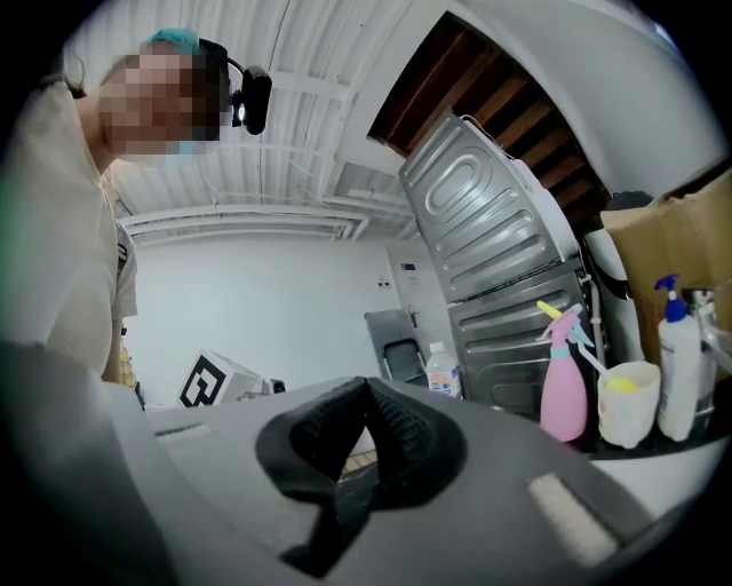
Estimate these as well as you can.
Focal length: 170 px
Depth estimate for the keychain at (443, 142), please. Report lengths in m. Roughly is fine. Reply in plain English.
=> I don't see the keychain anywhere in the frame.
